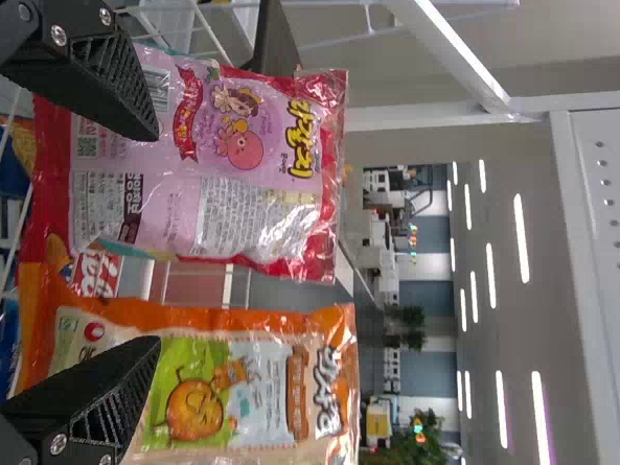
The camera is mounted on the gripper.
- Out of pixel (x=217, y=405) and pixel (x=268, y=90), which one is the farther away?
= pixel (x=268, y=90)
- I'd like the distance from the camera to pixel (x=58, y=247). Give it in cm. A rough figure will do. Just the number.
= 25
- Please give distance of pixel (x=58, y=247) from pixel (x=607, y=434). Give it in cm. A rough figure will do. Just the number.
= 36
- How far is pixel (x=217, y=405) located from pixel (x=0, y=194)? Give it in cm. A rough figure will do. Just the number.
= 20
- Checking: how far is pixel (x=0, y=194) from my camera right now? Give it in cm. A rough figure will do. Just the number.
= 28
- Depth reading at pixel (x=125, y=245)? Give it in cm. A rough figure will do. Just the number.
= 26
